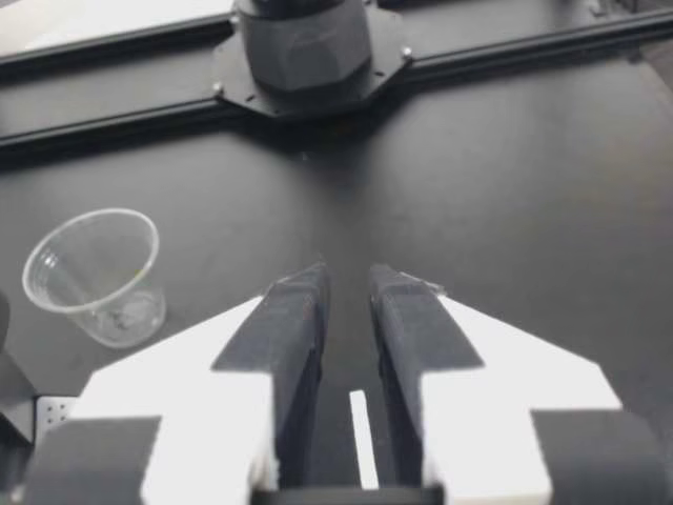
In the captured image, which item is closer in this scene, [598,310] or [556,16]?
[598,310]

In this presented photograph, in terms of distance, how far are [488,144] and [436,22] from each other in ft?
0.687

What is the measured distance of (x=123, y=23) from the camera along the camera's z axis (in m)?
0.792

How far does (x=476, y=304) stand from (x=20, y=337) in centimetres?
34.2

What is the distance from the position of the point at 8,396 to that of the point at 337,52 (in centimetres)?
39.4

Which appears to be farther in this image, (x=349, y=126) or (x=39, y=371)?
(x=349, y=126)

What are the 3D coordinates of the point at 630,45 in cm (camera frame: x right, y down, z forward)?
(26.7, -19.9, 65.6)

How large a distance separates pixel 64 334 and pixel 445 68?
0.417 meters

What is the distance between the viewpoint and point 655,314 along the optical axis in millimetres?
451

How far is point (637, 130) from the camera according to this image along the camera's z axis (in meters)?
0.571

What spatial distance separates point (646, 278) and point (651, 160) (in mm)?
125

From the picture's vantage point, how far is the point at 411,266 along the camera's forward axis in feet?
1.656

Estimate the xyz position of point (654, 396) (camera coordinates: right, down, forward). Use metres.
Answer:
(0.183, 0.091, 0.413)

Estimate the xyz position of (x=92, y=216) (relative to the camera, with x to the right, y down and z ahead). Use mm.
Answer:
(-193, -24, 487)

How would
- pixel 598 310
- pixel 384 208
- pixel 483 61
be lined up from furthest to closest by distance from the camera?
pixel 483 61 > pixel 384 208 > pixel 598 310

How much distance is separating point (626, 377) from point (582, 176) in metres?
0.184

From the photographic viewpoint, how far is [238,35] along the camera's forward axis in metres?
0.710

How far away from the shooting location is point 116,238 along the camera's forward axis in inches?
19.66

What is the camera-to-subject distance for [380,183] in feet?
1.864

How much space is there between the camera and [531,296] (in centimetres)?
47.3

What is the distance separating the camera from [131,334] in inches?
19.13

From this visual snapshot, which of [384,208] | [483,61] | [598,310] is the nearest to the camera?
[598,310]
